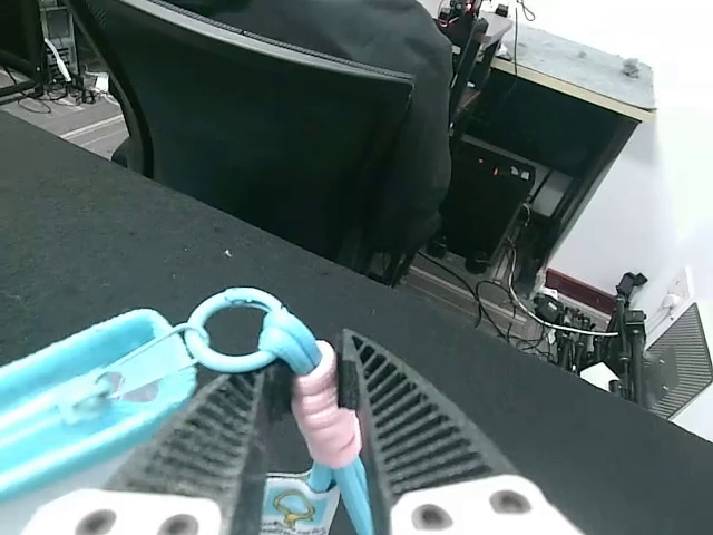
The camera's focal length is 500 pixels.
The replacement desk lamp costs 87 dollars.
how much further is the point at [321, 418] than the point at [167, 506] from the cam
Answer in cm. Digits only. 5.9
Tell me the distance between the black office chair at [280, 134] and the point at [321, 418]. Answer in cm. Digits only. 51.1
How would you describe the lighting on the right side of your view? Very bright, with a washed-out wall
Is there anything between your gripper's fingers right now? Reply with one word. Yes
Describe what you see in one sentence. My gripper is over a dark tabletop with a light blue and pink looped item between its fingers, a light blue container to the left, and a black office chair and a desk with cables beneath it in the background.
The point at [241, 382] — depth in cm? Digits only. 10.7
Need the camera-distance difference: the point at [456, 216] minus the black office chair at [280, 134]. Answer in cm. Digits only. 82.5
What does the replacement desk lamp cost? 87 dollars
